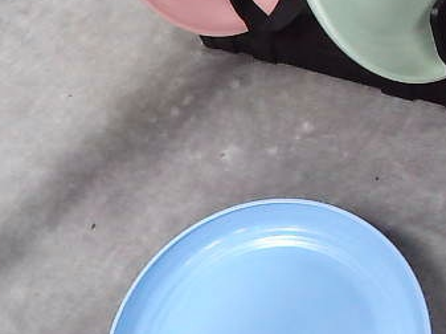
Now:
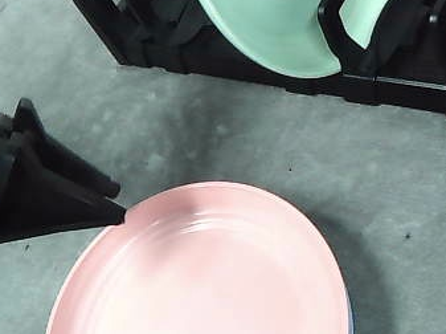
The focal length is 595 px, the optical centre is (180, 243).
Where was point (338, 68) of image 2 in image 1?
[444, 75]
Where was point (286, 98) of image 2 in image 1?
[381, 101]
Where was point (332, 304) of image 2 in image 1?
[409, 332]
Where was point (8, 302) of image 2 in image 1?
[69, 280]
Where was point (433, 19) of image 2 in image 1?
out of view
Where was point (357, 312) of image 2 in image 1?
out of view
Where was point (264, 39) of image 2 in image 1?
[366, 37]
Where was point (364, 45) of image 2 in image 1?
out of view
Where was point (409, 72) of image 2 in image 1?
out of view
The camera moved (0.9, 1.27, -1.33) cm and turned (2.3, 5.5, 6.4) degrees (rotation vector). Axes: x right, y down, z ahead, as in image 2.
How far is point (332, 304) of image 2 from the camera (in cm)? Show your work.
Same point in image 1: (409, 332)
Lens distortion: small
Corrected for the turn = (409, 332) rotated by (-2.3, -5.5, -6.4) degrees = (356, 331)
Shift in y = 331 - 304 = 27 px
Pixels from centre = 331 - 243 = 88 px
Depth = (focal length * move down - pixels from centre * move ahead) / shift = (595 * 1.27 - 88 * (-1.33)) / 27 = (755.65 - (-117.04)) / 27 = 872.69 / 27 = 32.3 cm
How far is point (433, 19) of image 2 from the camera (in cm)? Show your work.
Same point in image 1: out of view, so can't triangulate
Estimated depth: about 32.8 cm
